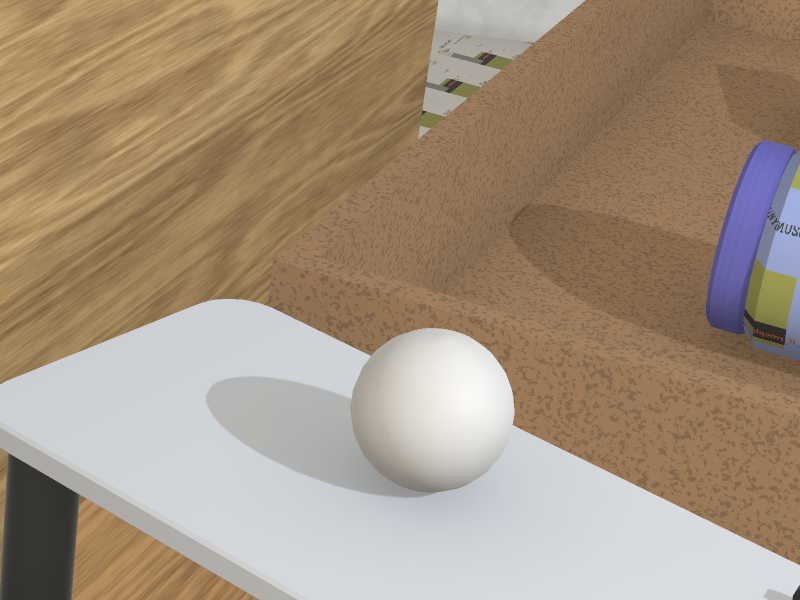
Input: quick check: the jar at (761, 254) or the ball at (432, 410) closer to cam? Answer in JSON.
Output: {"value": "ball"}
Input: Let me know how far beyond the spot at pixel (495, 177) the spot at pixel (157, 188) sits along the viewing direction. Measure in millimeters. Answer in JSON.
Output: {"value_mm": 223}
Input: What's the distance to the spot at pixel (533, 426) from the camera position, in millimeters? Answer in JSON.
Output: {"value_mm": 640}
